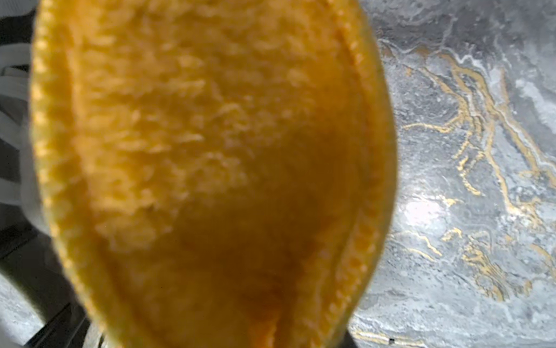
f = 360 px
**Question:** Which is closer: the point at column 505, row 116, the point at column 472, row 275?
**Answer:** point at column 505, row 116

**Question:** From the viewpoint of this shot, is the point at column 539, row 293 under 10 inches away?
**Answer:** yes

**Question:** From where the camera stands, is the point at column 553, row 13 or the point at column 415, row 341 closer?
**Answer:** point at column 553, row 13

